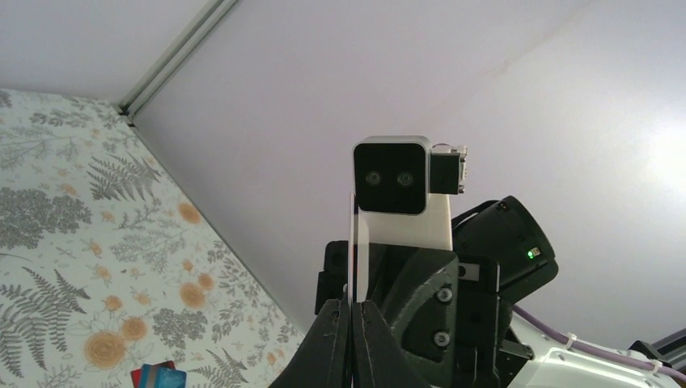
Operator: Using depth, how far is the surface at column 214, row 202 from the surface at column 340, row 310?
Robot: roughly 70.2 centimetres
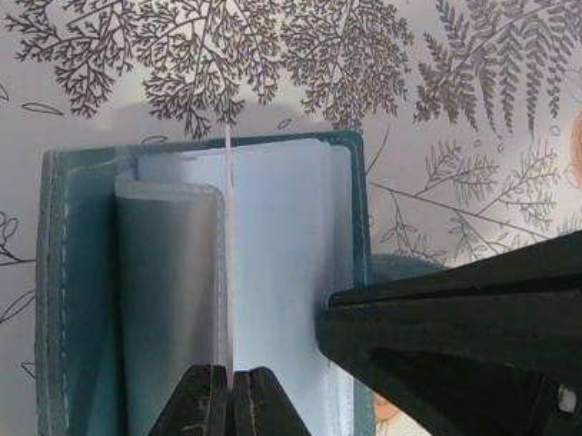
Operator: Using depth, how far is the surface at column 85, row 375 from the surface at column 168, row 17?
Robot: roughly 9.2 centimetres
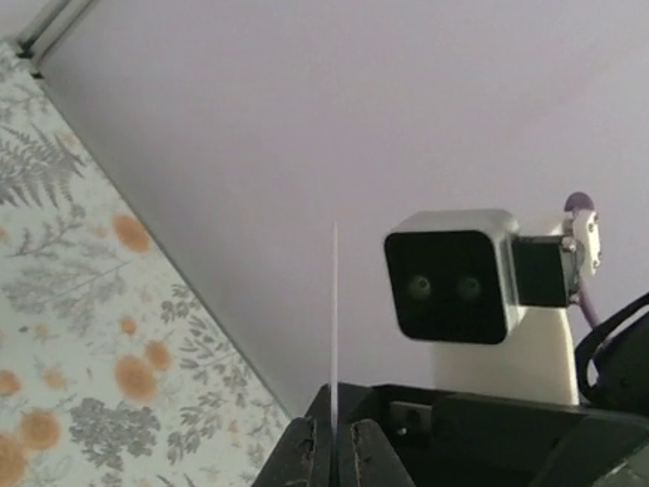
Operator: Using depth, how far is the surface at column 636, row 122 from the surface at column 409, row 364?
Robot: roughly 33.6 centimetres
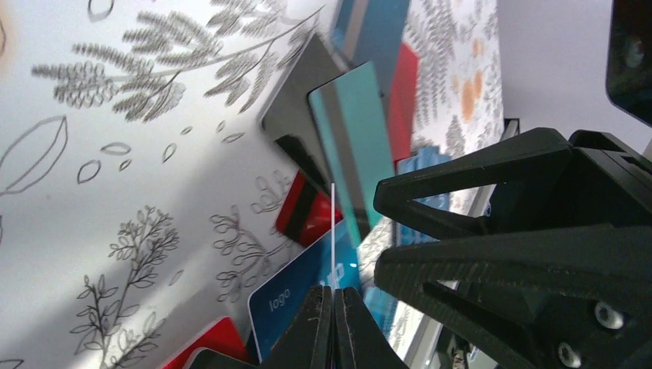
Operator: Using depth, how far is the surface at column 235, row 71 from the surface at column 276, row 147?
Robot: roughly 3.2 centimetres
